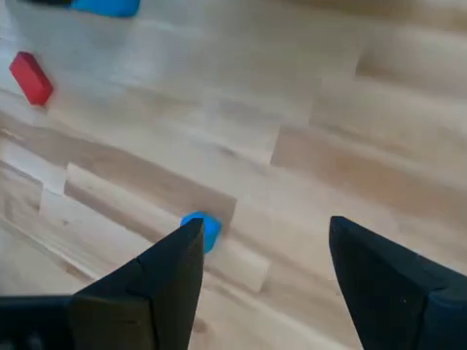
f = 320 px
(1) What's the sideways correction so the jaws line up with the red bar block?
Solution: Left 27.6 cm.
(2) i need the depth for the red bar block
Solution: 38.5 cm.
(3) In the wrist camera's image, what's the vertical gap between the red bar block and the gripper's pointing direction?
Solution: Up 4.4 cm.
